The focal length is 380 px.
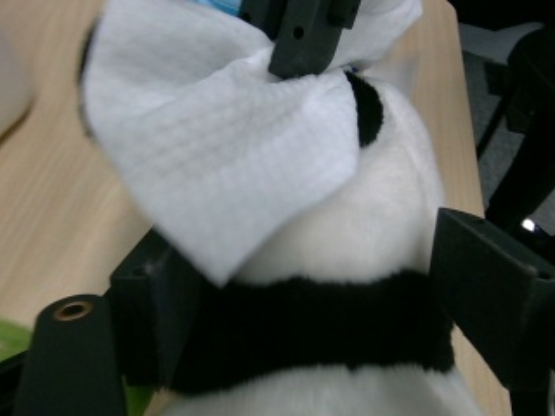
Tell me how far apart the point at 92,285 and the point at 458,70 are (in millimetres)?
341

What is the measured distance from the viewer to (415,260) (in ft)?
0.32

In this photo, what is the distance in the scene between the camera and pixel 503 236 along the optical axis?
3.19 inches

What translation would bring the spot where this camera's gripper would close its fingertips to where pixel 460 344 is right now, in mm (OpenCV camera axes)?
(94, 71, 101)

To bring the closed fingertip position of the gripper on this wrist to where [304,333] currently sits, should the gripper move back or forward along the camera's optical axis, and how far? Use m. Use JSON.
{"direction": "back", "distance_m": 0.018}

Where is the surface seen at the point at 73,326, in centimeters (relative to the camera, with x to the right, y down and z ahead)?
(-3.2, 1.9, 5.9)

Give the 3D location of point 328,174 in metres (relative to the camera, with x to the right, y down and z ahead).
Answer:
(0.013, -0.009, 0.095)

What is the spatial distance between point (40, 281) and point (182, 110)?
18.2 cm

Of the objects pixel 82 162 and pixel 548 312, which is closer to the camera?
pixel 548 312

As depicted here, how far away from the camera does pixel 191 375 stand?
83 mm

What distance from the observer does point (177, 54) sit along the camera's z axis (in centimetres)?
8.8

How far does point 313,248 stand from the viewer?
0.324ft

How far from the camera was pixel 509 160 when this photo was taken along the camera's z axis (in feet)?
3.80

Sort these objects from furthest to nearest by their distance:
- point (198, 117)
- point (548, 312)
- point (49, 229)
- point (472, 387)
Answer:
point (49, 229)
point (472, 387)
point (198, 117)
point (548, 312)

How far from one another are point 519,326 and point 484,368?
175 mm

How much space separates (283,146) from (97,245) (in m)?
0.18

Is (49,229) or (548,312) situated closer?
(548,312)

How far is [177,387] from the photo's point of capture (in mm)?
83

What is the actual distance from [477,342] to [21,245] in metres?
0.24

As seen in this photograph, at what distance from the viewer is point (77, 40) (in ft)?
1.03

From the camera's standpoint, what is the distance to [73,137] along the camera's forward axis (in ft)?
0.87

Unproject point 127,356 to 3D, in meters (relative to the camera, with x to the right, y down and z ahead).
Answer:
(-0.027, 0.027, 0.069)

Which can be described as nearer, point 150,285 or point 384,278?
point 150,285

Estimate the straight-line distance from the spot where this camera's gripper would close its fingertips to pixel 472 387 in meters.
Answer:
0.16

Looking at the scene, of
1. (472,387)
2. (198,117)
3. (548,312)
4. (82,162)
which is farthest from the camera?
(82,162)

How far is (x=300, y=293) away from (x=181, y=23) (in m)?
0.07

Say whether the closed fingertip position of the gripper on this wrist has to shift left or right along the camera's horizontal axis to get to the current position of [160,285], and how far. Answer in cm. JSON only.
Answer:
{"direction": "left", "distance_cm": 3.3}
